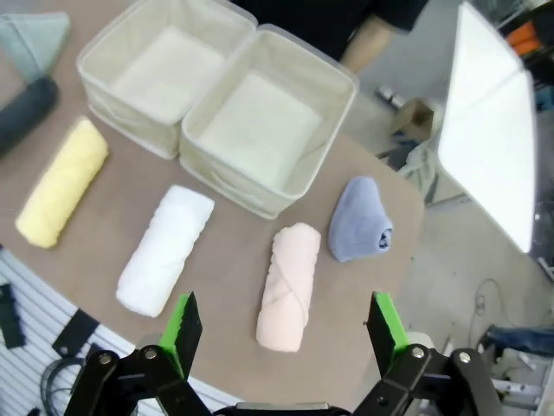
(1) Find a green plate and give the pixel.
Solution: I can't tell, because I don't see any green plate.
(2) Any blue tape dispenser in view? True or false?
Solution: False.
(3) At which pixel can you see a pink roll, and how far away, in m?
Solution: [289, 283], 0.526 metres
